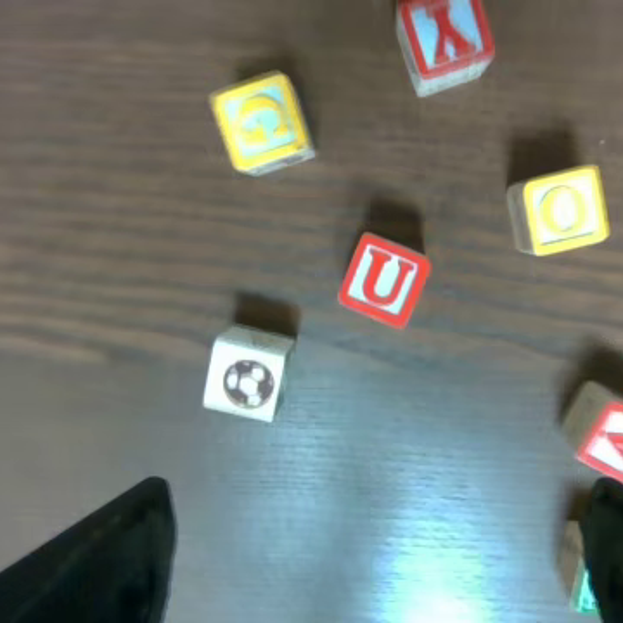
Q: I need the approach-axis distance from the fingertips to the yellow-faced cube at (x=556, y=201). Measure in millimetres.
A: 147 millimetres ahead.
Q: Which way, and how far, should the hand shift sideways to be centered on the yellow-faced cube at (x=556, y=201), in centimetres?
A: That's 7.2 centimetres right.
